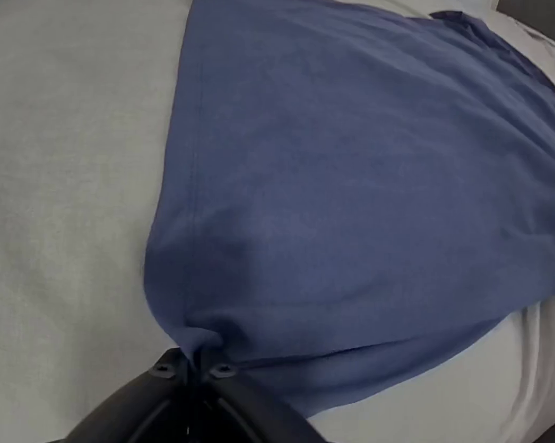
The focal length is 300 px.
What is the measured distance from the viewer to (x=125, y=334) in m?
0.112

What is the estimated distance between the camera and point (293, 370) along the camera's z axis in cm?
12.3

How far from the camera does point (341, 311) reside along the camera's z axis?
0.137m

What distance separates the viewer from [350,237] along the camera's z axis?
0.514 ft

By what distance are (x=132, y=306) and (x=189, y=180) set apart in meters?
0.074

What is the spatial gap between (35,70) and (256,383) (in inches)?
12.94

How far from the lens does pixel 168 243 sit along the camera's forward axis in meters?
0.137

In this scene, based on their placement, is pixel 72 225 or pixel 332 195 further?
pixel 332 195

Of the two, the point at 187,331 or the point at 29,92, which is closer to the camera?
the point at 187,331

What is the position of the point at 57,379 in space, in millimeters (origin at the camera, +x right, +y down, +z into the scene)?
(-89, 71, 93)

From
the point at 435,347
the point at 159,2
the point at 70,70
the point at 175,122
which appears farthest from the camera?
the point at 159,2

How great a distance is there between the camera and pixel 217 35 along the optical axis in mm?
262

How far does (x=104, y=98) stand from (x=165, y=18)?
173 millimetres

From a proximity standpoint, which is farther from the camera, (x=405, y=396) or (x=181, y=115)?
(x=181, y=115)

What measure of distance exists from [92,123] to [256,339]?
175mm

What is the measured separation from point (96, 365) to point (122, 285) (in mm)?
39

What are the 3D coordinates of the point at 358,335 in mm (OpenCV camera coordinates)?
(40, 52, 134)

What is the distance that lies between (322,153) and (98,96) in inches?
6.72

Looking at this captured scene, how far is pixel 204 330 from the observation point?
0.119 m

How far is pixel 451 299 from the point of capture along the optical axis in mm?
151

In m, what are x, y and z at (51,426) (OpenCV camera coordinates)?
(-0.087, 0.090, 0.082)

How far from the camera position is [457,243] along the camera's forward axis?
172 millimetres

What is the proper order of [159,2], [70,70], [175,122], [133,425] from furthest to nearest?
[159,2] > [70,70] > [175,122] > [133,425]
